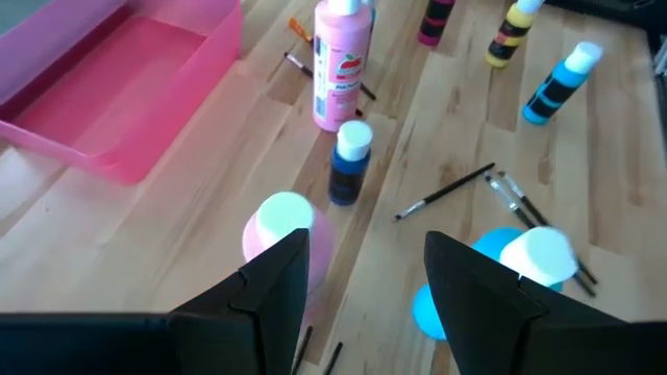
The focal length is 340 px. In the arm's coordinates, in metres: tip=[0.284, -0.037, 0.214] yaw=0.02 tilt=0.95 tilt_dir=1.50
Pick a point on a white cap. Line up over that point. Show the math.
White cap: pixel (538, 254)
Going straight down, the gripper lands at: (315, 353)
Offset right in the image ≈ 0.092 m
Offset up in the image ≈ 0.019 m
Image right, in the arm's axes = (cos(yaw), sin(yaw)) = (cos(0.02), sin(0.02)) = (1.000, 0.020)
Image up, in the arm's axes = (-sin(yaw), cos(yaw)) = (-0.020, 1.000)
Move = offset right * image right + offset up * image up = 0.092 * (1.000, 0.020) + 0.019 * (-0.020, 1.000) = (0.092, 0.021) m
Target = tip + move = (0.284, -0.037) + (0.092, 0.021) = (0.376, -0.016) m
Distance to move = sqrt(0.092^2 + 0.021^2) = 0.094 m
Lined up before the move (within 0.02 m)? 0.094 >= 0.02, so no
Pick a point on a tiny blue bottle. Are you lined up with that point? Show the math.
Tiny blue bottle: pixel (570, 73)
Going straight down, the gripper lands at: (315, 353)
Offset right in the image ≈ 0.258 m
Offset up in the image ≈ 0.264 m
Image right, in the arm's axes = (cos(yaw), sin(yaw)) = (cos(0.02), sin(0.02)) = (1.000, 0.020)
Image up, in the arm's axes = (-sin(yaw), cos(yaw)) = (-0.020, 1.000)
Move = offset right * image right + offset up * image up = 0.258 * (1.000, 0.020) + 0.264 * (-0.020, 1.000) = (0.253, 0.269) m
Target = tip + move = (0.284, -0.037) + (0.253, 0.269) = (0.537, 0.232) m
Distance to move = sqrt(0.253^2 + 0.269^2) = 0.369 m
Lined up (within 0.02 m)? 0.369 >= 0.02, so no
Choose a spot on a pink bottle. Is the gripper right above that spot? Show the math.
Pink bottle: pixel (344, 20)
Going straight down, the gripper lands at: (315, 353)
Offset right in the image ≈ 0.003 m
Offset up in the image ≈ 0.228 m
Image right, in the arm's axes = (cos(yaw), sin(yaw)) = (cos(0.02), sin(0.02)) = (1.000, 0.020)
Image up, in the arm's axes = (-sin(yaw), cos(yaw)) = (-0.020, 1.000)
Move = offset right * image right + offset up * image up = 0.003 * (1.000, 0.020) + 0.228 * (-0.020, 1.000) = (-0.002, 0.228) m
Target = tip + move = (0.284, -0.037) + (-0.002, 0.228) = (0.282, 0.191) m
Distance to move = sqrt((-0.002)^2 + 0.228^2) = 0.228 m
Lined up (within 0.02 m)? 0.228 >= 0.02, so no
